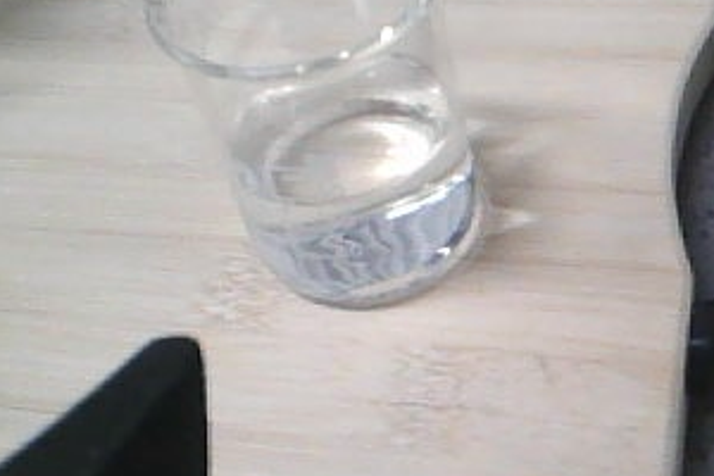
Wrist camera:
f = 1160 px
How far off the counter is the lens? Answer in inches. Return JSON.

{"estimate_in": 7.3}

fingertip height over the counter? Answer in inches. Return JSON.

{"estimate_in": 3.3}

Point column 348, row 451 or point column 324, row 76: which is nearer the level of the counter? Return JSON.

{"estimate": "point column 348, row 451"}

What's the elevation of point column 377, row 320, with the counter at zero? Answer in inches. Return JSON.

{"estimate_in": 0.7}

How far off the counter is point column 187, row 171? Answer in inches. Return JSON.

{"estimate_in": 0.7}

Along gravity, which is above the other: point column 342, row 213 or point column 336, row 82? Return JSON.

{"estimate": "point column 336, row 82"}

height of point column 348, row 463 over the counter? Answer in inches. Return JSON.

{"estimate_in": 0.7}

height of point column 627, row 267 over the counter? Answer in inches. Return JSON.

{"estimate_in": 0.7}

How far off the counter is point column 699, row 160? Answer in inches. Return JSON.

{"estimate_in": 0.0}

